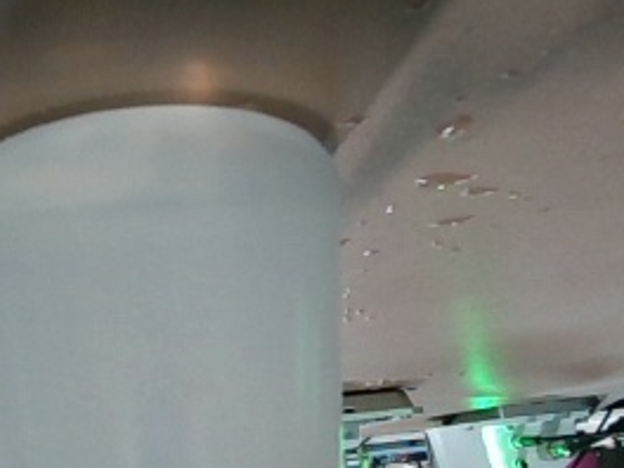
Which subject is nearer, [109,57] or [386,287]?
[109,57]

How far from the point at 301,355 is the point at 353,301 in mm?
191

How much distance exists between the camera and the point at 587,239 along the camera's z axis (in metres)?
0.284

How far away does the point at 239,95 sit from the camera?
0.142 meters

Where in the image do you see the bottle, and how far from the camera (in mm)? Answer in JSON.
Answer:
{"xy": [159, 450], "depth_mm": 129}

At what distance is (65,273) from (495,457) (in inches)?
47.97

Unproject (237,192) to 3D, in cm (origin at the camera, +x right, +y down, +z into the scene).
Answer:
(-1.2, -0.6, 13.9)

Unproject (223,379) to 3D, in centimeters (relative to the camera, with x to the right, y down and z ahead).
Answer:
(-1.3, 2.1, 13.3)

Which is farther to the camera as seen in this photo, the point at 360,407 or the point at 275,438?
the point at 360,407

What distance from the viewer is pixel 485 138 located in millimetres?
178

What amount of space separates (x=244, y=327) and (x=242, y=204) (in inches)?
0.73

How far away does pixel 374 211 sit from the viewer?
21.8 centimetres

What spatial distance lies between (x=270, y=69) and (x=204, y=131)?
0.045 feet

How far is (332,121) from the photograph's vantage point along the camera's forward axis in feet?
0.518

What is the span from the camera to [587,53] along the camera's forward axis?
0.147 meters

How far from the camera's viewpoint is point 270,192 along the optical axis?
5.65 inches

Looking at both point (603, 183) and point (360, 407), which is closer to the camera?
point (603, 183)

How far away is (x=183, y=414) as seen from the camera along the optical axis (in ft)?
0.426
